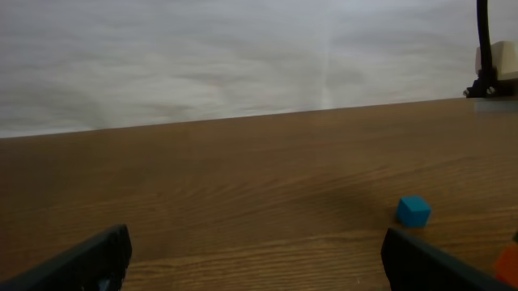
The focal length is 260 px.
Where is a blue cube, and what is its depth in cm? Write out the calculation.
Pixel: (413, 211)
Edges: (413, 196), (413, 227)
Size in the image = 227 − 196 = 31 px
Actual size ≈ 3.8 cm
Distance from the camera = focal length × actual size ÷ size in the image = 260 × 3.8 ÷ 31 = 31.9 cm
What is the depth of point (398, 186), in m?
0.390
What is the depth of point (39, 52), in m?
0.510
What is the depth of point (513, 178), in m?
0.394
